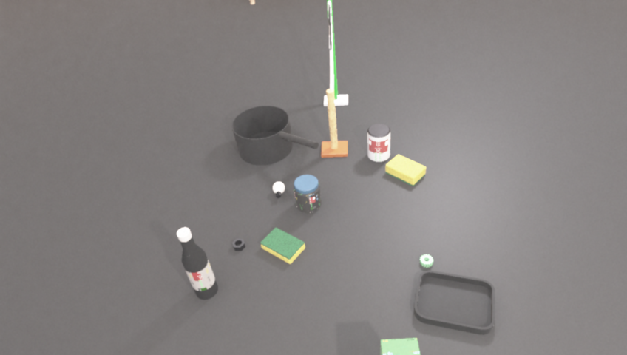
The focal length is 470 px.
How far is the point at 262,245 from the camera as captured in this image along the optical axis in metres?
1.322

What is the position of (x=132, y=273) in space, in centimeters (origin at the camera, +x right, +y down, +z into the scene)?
(-50.7, 26.8, 131.5)

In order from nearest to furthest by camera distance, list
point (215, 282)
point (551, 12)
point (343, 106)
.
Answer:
point (215, 282)
point (343, 106)
point (551, 12)

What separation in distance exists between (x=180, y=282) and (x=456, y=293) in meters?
0.728

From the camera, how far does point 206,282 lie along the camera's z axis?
118.7 cm

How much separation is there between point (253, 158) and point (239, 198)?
6.63 inches

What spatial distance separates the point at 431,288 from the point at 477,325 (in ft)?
0.454

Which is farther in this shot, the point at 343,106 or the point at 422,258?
the point at 343,106

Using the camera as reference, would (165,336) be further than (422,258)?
No

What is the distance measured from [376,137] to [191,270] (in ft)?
2.330

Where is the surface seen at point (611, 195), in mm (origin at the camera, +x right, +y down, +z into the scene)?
(869, 53, 1370)

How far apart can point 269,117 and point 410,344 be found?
41.29 inches

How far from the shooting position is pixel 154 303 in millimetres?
1233

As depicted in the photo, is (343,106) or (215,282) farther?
(343,106)

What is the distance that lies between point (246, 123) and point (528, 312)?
3.561 ft

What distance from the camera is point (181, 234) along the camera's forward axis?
109.3cm

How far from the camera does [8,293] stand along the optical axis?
130.2cm

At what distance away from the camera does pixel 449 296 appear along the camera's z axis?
116.6 cm

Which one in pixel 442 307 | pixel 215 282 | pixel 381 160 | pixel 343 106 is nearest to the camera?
pixel 442 307

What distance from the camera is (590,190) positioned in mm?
1393

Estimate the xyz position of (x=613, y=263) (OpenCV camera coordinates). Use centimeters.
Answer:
(76.5, 22.0, 119.7)

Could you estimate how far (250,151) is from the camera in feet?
5.193

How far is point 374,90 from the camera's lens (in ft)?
6.267
